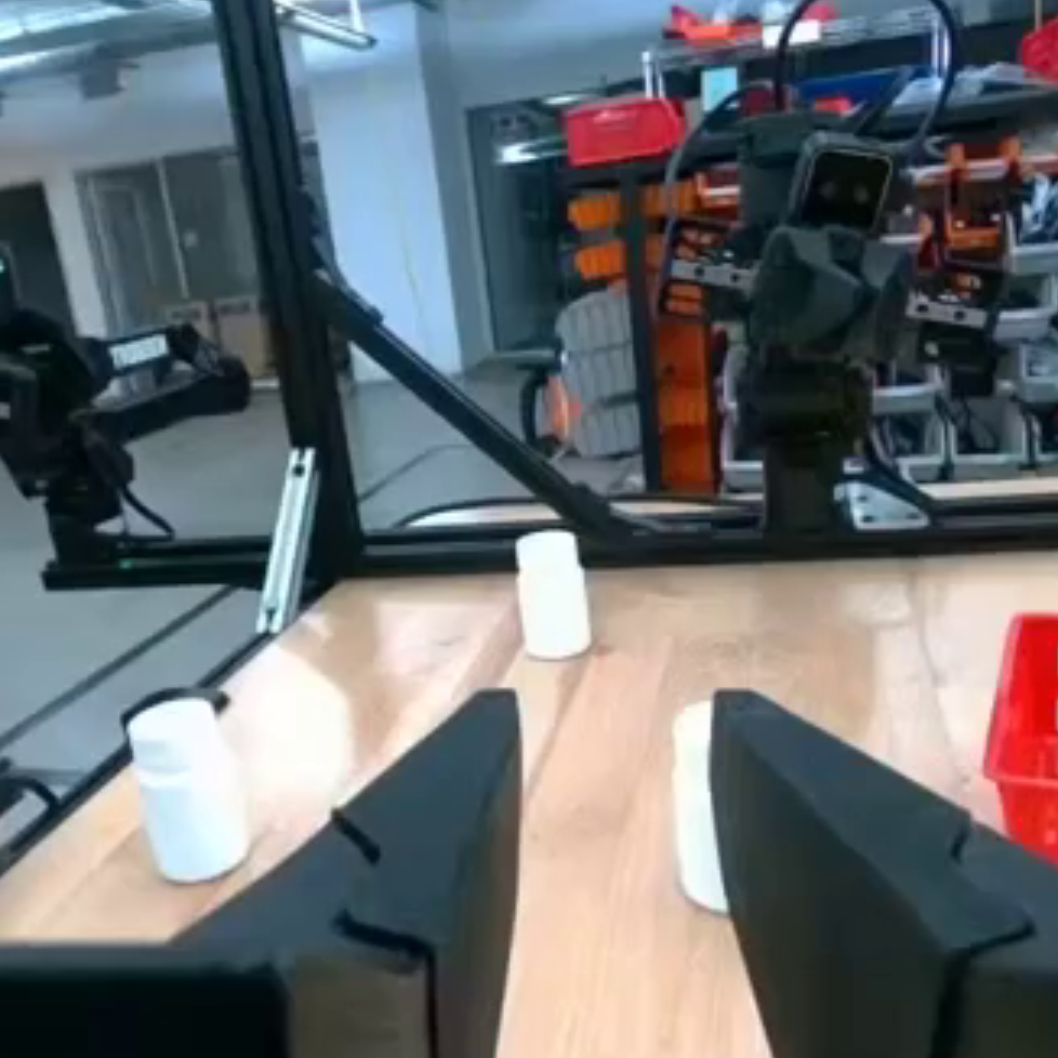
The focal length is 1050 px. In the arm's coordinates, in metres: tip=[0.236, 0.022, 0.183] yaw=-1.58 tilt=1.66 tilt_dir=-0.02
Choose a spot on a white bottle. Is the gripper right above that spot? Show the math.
White bottle: pixel (196, 819)
Where the gripper would land: below the image
Offset right in the image ≈ -0.164 m
Offset up in the image ≈ 0.300 m
Image right, in the arm's axes = (cos(yaw), sin(yaw)) = (cos(-1.58), sin(-1.58)) = (-0.009, -1.000)
Image up, in the arm's axes = (-sin(yaw), cos(yaw)) = (1.000, -0.009)
Move = offset right × image right + offset up × image up = -0.164 × (-0.009, -1.000) + 0.300 × (1.000, -0.009) = (0.301, 0.161) m
Target = tip + move = (0.236, 0.022) + (0.301, 0.161) = (0.537, 0.183) m
Length of the move = √(0.301² + 0.161²) = 0.341 m
Lined up (within 0.02 m)? 0.341 ≥ 0.02, so no
